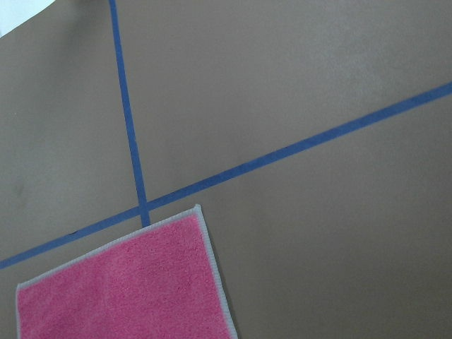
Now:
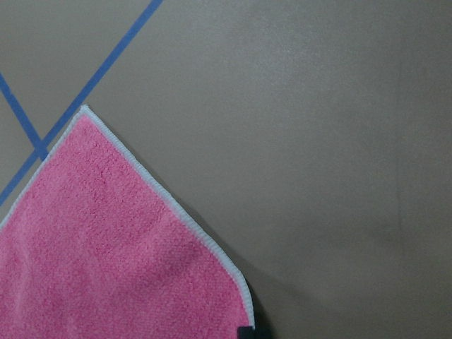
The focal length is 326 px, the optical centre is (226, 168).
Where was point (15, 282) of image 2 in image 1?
[89, 309]
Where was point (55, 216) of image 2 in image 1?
[140, 282]
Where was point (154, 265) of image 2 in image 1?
out of view
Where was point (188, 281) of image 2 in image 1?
out of view
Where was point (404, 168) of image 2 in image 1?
out of view
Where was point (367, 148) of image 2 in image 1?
out of view
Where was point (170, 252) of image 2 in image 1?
out of view
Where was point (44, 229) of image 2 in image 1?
[127, 286]
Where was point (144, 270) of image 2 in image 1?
out of view
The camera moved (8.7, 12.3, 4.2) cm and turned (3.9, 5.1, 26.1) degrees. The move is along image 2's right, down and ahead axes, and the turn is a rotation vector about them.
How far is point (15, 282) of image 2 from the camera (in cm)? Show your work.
Same point in image 1: (89, 309)
Lens distortion: small
Corrected for the turn = (89, 309) rotated by (-3.9, -5.1, -26.1) degrees = (137, 398)
Disparity in x = 137 - 15 = 122 px
Pixels from centre = 137 - 226 = -89 px
Depth = (focal length × move right - pixels from centre × move ahead) / disparity = (326 × 8.7 - (-89) × 4.2) / 122 = (2836.2 - (-373.8)) / 122 = 3210 / 122 = 26.3 cm
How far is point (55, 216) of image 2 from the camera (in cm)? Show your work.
Same point in image 1: (140, 282)
Lens distortion: small
Corrected for the turn = (140, 282) rotated by (-3.9, -5.1, -26.1) degrees = (174, 344)
Disparity in y = 344 - 216 = 128 px
Pixels from centre = 344 - 168 = 176 px
Depth = (focal length × move down - pixels from centre × move ahead) / disparity = (326 × 12.3 - 176 × 4.2) / 128 = (4009.8 - 739.2) / 128 = 3270.6 / 128 = 25.6 cm
